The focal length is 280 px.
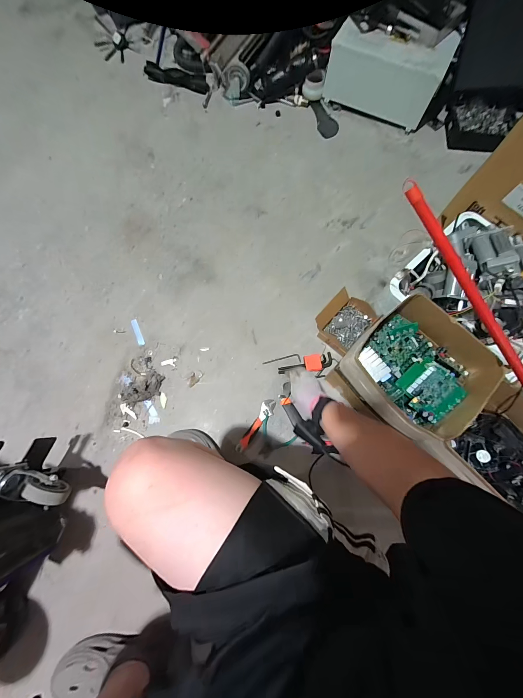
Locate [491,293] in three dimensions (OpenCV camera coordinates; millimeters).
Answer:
(595, -144, 724)

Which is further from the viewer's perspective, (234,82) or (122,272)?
(234,82)

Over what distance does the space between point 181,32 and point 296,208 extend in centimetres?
105.4

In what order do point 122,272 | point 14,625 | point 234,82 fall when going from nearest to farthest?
point 14,625
point 122,272
point 234,82

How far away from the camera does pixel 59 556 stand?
0.76 meters

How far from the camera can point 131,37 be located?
1.33 metres

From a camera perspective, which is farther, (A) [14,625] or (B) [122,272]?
(B) [122,272]

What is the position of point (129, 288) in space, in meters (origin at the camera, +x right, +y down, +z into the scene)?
(-0.473, -0.217, 1.007)

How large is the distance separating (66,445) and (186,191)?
100.2 cm

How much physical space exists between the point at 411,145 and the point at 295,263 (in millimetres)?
721

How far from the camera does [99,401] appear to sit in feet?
2.89

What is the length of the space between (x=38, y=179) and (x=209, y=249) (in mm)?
822

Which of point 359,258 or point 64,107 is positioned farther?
point 64,107

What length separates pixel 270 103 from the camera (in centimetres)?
121.9

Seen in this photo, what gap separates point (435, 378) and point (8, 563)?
1069 mm

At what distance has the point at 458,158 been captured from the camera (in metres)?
1.09

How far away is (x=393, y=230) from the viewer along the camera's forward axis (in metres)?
1.03

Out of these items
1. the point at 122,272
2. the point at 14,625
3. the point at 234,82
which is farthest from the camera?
the point at 234,82

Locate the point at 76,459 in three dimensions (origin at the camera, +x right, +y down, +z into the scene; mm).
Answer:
(-553, 330, 838)

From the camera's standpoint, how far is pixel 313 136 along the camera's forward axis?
116.5cm

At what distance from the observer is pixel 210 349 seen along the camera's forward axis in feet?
3.06

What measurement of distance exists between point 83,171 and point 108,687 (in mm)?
1608

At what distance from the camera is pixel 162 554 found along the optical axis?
32.8 cm
